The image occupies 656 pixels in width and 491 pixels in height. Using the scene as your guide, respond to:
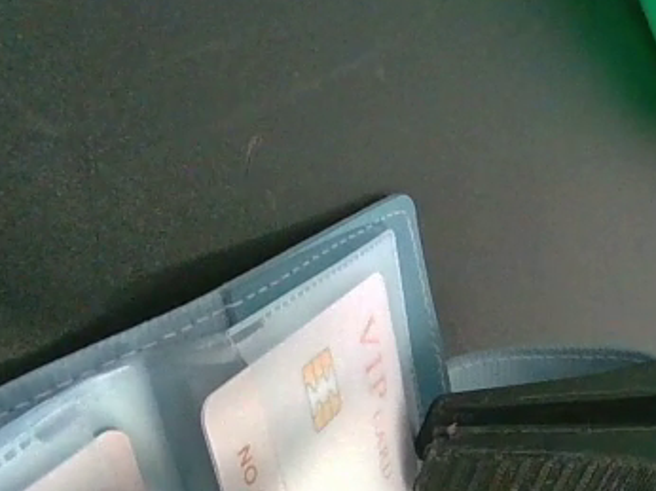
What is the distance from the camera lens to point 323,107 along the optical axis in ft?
0.447

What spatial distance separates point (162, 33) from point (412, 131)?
65 millimetres

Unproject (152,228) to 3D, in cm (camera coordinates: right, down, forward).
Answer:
(-2.4, -0.2, 10.6)

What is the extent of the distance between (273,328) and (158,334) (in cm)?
1.7

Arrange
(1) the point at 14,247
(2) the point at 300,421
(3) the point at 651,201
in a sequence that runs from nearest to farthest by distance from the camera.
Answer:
1. (1) the point at 14,247
2. (2) the point at 300,421
3. (3) the point at 651,201

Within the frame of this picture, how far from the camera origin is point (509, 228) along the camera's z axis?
19.7cm

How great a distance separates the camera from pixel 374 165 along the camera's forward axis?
14.8 cm

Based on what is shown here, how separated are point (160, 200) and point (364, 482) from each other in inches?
2.32

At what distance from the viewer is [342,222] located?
138mm

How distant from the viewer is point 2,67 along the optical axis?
90 mm

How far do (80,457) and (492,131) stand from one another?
136mm

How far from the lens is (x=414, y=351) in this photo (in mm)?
148

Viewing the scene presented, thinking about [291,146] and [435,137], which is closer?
[291,146]

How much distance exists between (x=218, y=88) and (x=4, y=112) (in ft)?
0.114

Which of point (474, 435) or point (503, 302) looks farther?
point (503, 302)

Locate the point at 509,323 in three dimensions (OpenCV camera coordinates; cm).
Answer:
(4.9, 2.1, 19.7)

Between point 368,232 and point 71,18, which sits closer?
point 71,18

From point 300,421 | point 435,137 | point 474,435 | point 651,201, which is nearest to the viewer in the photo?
point 300,421

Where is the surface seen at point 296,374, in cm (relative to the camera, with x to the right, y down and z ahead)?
(-0.5, 2.0, 11.2)

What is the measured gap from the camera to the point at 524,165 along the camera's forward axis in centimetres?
20.4

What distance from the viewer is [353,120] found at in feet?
0.470

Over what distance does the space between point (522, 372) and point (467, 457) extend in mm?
52

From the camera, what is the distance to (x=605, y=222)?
262 mm
